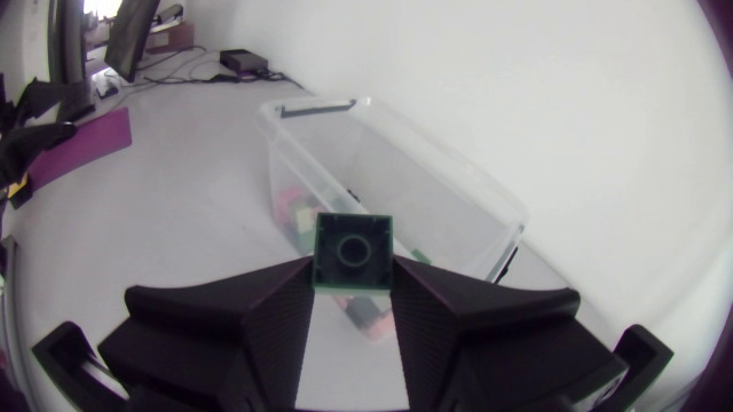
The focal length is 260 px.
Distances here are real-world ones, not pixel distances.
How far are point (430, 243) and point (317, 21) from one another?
0.724m

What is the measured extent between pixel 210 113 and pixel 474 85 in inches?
24.55

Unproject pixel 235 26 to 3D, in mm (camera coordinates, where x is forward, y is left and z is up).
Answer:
(1008, 604, 832)

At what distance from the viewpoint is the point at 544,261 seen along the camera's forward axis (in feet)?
1.523

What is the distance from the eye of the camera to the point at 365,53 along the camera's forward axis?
2.029ft

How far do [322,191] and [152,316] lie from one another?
0.169 meters

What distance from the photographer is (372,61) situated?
0.615 metres

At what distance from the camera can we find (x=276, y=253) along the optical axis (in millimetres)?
334

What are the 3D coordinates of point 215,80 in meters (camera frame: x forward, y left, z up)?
(0.729, 0.472, 0.379)

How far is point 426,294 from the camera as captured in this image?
0.060m

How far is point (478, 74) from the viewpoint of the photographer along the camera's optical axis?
1.497ft

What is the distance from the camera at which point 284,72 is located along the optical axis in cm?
86.7

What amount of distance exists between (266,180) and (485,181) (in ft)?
1.135

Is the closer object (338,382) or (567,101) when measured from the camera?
(338,382)

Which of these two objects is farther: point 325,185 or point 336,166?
point 336,166

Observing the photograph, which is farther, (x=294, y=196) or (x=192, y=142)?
(x=192, y=142)

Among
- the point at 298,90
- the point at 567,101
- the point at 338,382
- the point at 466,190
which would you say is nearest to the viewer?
the point at 338,382

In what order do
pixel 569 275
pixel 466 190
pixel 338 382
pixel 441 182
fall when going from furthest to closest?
pixel 569 275
pixel 441 182
pixel 466 190
pixel 338 382

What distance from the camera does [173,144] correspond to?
0.441m

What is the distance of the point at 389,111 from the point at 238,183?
272 millimetres

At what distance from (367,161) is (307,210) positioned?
0.163 metres

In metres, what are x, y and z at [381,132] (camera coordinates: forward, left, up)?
(0.362, -0.037, 0.086)

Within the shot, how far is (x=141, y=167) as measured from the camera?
1.209ft
